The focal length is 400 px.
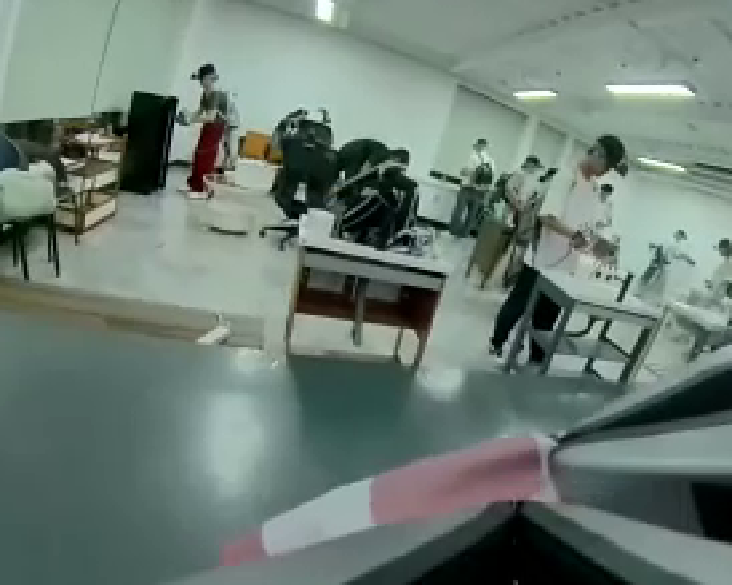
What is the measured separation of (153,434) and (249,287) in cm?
184.3

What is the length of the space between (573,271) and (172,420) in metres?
2.108

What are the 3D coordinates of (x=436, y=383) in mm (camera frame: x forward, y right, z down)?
(1697, 290, 392)

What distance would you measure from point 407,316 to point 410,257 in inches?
14.62

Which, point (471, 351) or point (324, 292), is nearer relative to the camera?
point (324, 292)

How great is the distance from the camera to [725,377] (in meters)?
0.095

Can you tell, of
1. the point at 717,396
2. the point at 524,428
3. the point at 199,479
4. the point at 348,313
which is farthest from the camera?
the point at 348,313

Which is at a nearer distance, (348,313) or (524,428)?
(524,428)

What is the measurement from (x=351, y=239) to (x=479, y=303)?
2.305m

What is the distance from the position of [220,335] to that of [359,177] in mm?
910

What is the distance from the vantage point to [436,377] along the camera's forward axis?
1747mm

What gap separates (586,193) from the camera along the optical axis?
203.9 centimetres

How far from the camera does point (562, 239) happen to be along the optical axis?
82.97 inches

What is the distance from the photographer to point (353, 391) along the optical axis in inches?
60.42

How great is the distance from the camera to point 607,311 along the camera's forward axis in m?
1.816

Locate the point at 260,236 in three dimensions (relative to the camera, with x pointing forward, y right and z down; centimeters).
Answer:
(406.0, -102.3, -53.4)

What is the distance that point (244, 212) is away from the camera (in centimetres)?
387.2

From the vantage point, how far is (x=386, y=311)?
6.307 feet

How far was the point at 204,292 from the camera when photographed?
2716 mm

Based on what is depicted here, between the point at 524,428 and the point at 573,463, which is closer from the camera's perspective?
the point at 573,463

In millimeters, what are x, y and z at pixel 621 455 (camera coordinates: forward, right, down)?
(92, 69, 47)

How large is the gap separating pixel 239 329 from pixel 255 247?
1.802m

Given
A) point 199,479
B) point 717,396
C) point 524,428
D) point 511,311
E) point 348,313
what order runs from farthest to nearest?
point 511,311 → point 348,313 → point 524,428 → point 199,479 → point 717,396
